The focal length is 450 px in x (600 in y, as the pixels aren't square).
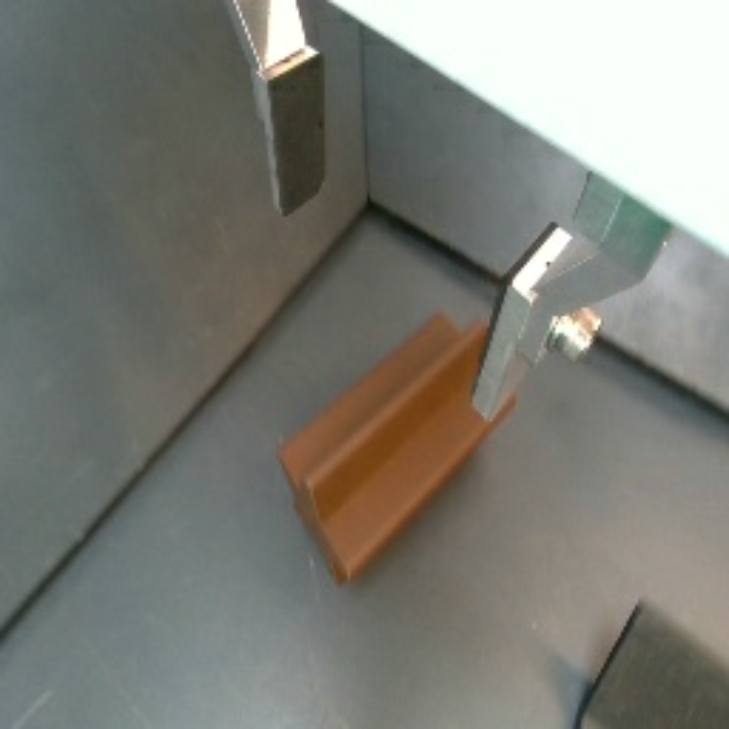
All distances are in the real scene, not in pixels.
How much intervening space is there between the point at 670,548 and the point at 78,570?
278mm

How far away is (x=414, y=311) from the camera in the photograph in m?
0.28

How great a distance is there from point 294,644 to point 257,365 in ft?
0.38

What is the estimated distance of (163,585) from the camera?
0.20 m

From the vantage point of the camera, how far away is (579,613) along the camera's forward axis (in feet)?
0.65

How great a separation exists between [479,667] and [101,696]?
156 mm

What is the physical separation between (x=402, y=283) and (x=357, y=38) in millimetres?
136

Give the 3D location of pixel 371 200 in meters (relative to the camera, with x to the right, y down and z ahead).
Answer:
(0.011, -0.089, 0.318)

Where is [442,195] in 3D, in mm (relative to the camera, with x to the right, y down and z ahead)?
(57, -86, 294)

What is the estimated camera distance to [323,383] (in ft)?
0.83

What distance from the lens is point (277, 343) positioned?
26.6cm

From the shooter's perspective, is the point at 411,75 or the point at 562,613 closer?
the point at 562,613

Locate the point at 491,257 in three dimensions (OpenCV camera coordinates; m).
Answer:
(0.086, -0.052, 0.283)

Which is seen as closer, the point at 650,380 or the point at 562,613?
the point at 562,613

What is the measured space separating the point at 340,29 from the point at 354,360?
0.17 m

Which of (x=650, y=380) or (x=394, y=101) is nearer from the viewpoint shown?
(x=650, y=380)

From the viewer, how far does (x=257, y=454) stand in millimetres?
232

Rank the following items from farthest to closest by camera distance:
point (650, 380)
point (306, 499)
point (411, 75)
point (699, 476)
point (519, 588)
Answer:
point (411, 75), point (650, 380), point (699, 476), point (519, 588), point (306, 499)

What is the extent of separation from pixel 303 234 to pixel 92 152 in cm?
11.7

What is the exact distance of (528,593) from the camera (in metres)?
0.20

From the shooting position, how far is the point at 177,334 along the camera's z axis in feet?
0.76

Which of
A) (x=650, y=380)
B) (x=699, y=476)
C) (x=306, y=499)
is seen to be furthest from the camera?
(x=650, y=380)

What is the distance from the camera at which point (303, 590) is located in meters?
0.20
